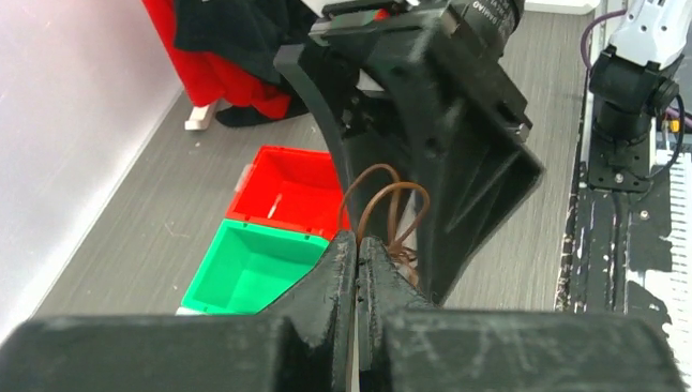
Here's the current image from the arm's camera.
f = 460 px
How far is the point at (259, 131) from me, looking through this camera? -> approx. 78.6 centimetres
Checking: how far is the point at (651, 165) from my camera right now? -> approx. 57.1 centimetres
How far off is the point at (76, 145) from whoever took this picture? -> approx. 74.6 centimetres
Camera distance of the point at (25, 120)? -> approx. 67.0 centimetres
